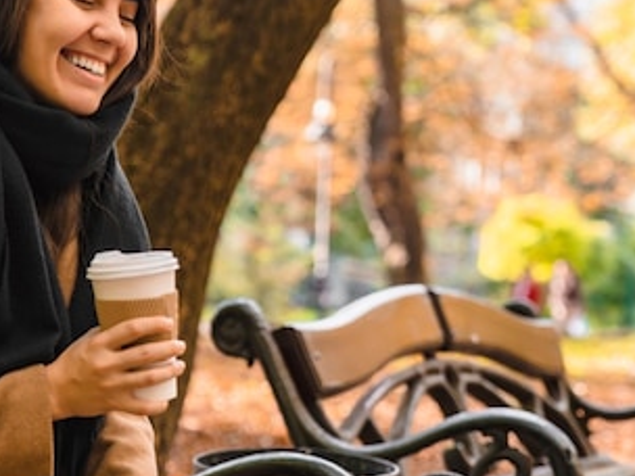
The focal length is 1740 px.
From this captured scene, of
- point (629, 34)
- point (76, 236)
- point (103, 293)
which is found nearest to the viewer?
point (103, 293)

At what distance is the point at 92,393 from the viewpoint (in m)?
2.26

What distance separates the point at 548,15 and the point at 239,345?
36.8m

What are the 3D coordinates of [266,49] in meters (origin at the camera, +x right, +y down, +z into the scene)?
(-0.17, -0.61, 5.65)

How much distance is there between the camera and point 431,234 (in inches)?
2001

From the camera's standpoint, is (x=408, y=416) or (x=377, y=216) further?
(x=377, y=216)

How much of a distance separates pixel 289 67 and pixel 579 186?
40.2 meters

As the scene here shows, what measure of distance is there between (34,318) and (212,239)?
11.0ft

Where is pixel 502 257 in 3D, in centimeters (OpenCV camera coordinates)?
(381, 41, 3588)

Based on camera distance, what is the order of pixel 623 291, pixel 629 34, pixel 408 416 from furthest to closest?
1. pixel 623 291
2. pixel 629 34
3. pixel 408 416

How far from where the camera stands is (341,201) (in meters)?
44.9

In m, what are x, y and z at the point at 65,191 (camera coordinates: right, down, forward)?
(-0.37, -0.07, 2.53)

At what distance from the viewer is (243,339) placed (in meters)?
4.54

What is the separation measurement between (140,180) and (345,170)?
104 feet

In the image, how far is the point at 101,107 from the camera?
2551 mm

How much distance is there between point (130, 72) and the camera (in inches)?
103

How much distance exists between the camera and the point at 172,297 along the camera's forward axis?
223 cm

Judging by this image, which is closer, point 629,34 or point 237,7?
point 237,7

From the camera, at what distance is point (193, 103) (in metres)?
5.59

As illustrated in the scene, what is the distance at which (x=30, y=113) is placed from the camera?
2.37 metres

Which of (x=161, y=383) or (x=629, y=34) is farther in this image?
(x=629, y=34)

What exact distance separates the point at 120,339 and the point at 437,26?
3353 centimetres

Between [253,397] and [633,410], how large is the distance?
650 cm
